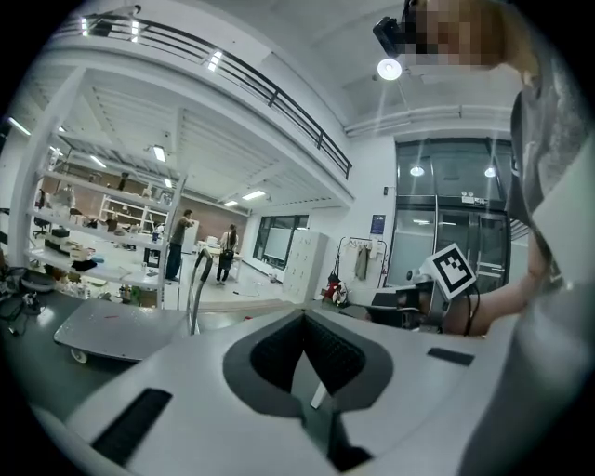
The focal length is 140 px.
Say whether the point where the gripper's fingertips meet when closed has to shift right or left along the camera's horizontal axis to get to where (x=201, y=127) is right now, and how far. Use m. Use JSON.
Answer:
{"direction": "left", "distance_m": 1.676}

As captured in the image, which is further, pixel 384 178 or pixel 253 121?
pixel 384 178

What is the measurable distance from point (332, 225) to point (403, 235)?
176.9cm

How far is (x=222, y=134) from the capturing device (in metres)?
1.873

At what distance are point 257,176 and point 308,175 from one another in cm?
145.0

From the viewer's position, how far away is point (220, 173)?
3.341m

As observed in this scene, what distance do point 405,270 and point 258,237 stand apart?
531.0cm

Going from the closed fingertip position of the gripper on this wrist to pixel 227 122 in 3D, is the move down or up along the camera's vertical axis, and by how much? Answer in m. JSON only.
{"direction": "up", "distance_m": 1.542}

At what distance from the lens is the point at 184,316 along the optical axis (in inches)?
38.28

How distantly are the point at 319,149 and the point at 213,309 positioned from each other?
3587 millimetres

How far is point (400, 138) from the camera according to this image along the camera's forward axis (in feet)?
9.345

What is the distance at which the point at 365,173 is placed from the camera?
3309 mm

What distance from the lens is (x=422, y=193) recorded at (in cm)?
257.1

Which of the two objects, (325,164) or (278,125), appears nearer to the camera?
(278,125)

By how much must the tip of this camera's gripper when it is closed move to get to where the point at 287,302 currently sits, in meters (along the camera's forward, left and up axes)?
(2.829, 0.291, -1.322)

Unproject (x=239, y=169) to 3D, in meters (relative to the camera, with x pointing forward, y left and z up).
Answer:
(3.061, 1.492, 1.728)

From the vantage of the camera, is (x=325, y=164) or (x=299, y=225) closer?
(x=325, y=164)

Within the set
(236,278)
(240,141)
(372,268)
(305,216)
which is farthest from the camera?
(305,216)

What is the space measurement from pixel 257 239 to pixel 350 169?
442.7 centimetres

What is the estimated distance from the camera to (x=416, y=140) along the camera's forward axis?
8.775 feet

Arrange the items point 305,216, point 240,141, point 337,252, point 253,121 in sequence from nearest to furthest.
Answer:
point 253,121 → point 240,141 → point 337,252 → point 305,216

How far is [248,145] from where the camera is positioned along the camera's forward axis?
215.2 cm

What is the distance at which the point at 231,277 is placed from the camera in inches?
157.65

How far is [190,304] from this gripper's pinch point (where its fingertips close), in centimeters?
149.4

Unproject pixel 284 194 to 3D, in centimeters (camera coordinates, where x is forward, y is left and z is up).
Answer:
(429.3, 52.2, 144.0)

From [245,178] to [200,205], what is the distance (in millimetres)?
3105

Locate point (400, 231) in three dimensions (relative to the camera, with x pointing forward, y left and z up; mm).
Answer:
(2851, -2299, 216)
